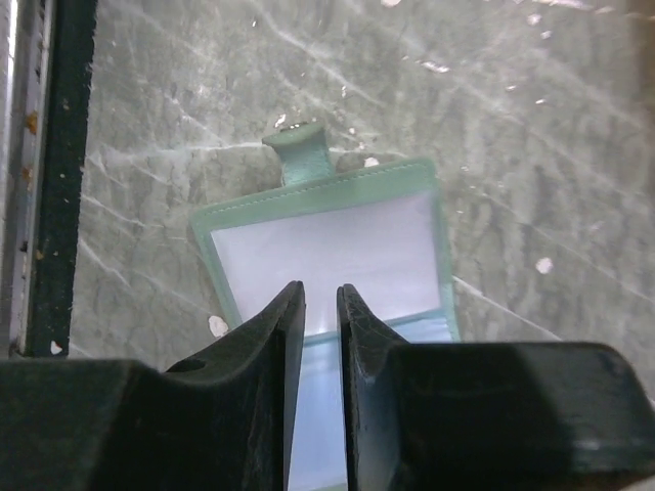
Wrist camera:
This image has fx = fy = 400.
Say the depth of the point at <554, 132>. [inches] 7.2 in.
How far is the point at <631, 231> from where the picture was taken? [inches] 7.4 in.
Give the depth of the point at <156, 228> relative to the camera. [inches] 7.5 in.
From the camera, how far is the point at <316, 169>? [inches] 6.8 in.
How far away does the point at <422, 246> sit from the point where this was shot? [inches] 7.1 in.
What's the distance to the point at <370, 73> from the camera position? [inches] 7.1 in.
